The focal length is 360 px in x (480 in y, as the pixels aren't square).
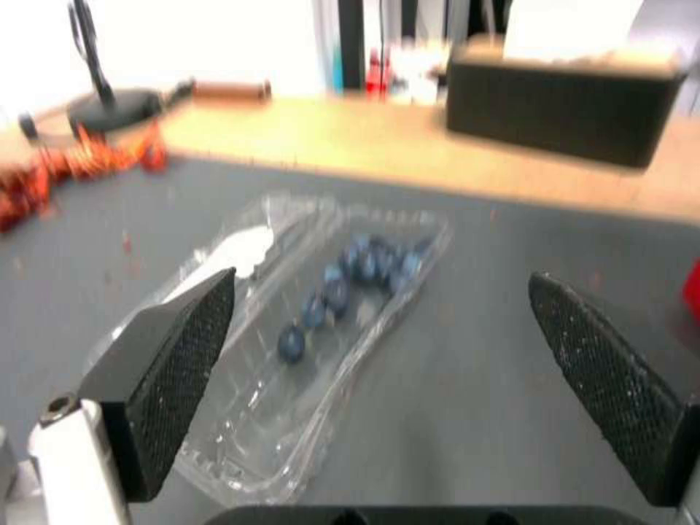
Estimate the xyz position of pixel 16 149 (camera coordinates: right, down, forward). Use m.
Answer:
(-0.614, -0.164, 0.642)

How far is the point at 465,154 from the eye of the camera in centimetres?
47.9

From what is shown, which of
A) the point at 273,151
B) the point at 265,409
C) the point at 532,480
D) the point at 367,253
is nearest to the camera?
the point at 532,480

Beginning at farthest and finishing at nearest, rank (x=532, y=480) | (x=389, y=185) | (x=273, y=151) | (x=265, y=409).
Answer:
(x=273, y=151) → (x=389, y=185) → (x=265, y=409) → (x=532, y=480)

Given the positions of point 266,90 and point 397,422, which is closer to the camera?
point 397,422

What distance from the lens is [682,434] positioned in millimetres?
67

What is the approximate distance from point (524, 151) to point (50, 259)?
0.566 meters

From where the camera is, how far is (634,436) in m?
0.077

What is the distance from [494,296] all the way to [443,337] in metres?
0.057

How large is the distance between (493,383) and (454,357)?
0.028 meters

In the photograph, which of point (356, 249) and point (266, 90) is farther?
point (266, 90)

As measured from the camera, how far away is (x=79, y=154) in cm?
51.2

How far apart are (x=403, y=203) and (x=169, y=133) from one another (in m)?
0.474

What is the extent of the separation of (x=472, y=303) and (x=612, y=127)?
26.0 centimetres

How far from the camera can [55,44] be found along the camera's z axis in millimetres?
805

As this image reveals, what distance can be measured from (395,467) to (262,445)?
80 millimetres

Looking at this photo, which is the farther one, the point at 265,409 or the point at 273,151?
the point at 273,151

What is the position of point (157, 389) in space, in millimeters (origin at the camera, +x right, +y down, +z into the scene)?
(-41, 19, 75)

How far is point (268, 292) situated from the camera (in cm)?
31.1

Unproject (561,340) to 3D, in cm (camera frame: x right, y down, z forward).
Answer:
(6.1, 1.6, 10.3)

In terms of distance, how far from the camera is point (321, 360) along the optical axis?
10.04 inches

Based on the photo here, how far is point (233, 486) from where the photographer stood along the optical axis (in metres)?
0.199

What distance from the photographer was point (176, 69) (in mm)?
727
